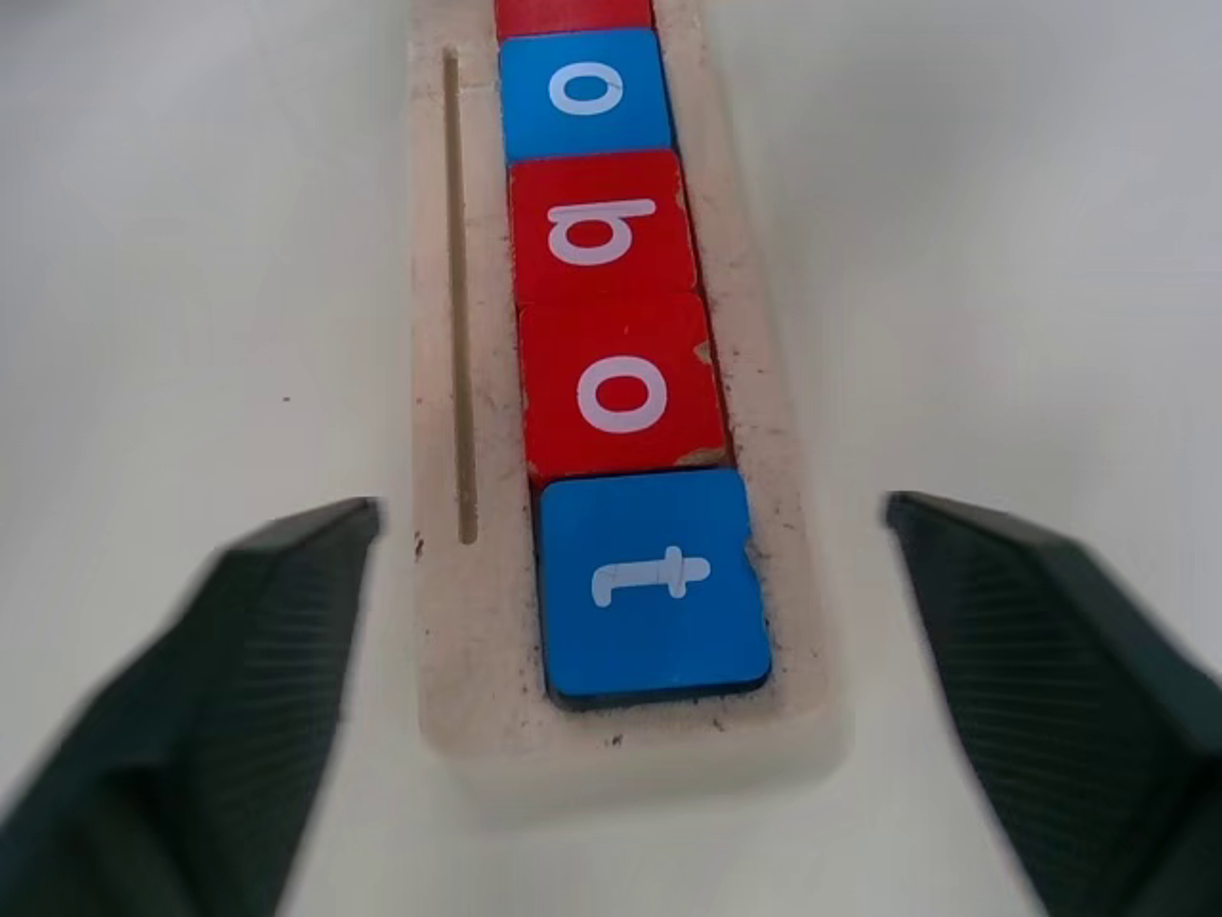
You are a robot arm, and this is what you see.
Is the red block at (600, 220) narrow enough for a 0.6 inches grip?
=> No
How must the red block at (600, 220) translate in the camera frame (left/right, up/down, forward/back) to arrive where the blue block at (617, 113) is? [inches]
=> 0.1 to the right, 1.0 up and 0.5 forward
